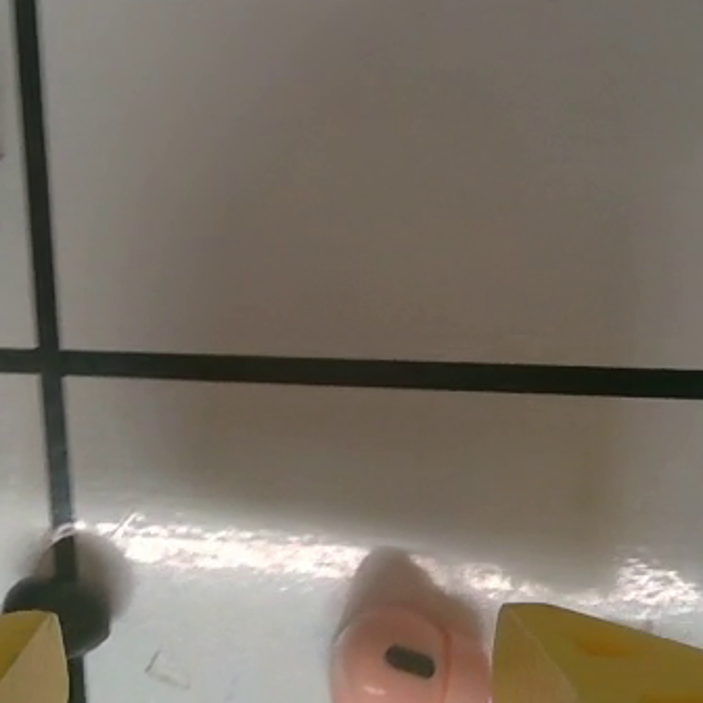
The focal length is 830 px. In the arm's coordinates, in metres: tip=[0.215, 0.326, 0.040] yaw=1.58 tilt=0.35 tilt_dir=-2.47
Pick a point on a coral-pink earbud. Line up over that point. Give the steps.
Coral-pink earbud: pixel (406, 670)
Going straight down, the gripper lands at: (318, 543)
Error right in the picture: about 0.014 m
Error up in the picture: about -0.012 m
Picture right, in the arm's axes = (cos(yaw), sin(yaw)) = (cos(1.58), sin(1.58)) = (-0.009, 1.000)
Picture up, in the arm's axes = (-sin(yaw), cos(yaw)) = (-1.000, -0.009)
Move = error right * picture right + error up * picture up = 0.014 * (-0.009, 1.000) + (-0.012) * (-1.000, -0.009) = (0.012, 0.014) m
Target = tip + move = (0.215, 0.326) + (0.012, 0.014) = (0.227, 0.340) m
Length of the move = sqrt(0.012^2 + 0.014^2) = 0.018 m
Lined up to begin with (within 0.02 m)? 0.018 < 0.02, so yes
